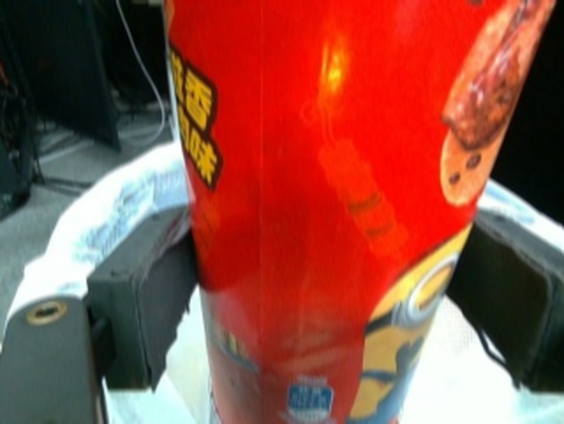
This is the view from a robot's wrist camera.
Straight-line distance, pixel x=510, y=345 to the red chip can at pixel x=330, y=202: six centimetres.
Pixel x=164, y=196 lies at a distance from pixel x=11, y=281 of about one hundred twenty-five centimetres.
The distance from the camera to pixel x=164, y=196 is twenty-one centimetres.
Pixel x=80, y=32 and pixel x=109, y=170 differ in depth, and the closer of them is pixel x=80, y=32.
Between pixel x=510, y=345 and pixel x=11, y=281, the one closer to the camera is pixel x=510, y=345.
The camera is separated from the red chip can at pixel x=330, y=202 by six centimetres.
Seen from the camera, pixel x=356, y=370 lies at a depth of eight centimetres.
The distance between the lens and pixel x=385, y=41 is five centimetres.
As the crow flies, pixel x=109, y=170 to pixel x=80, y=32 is fifty-seven centimetres.
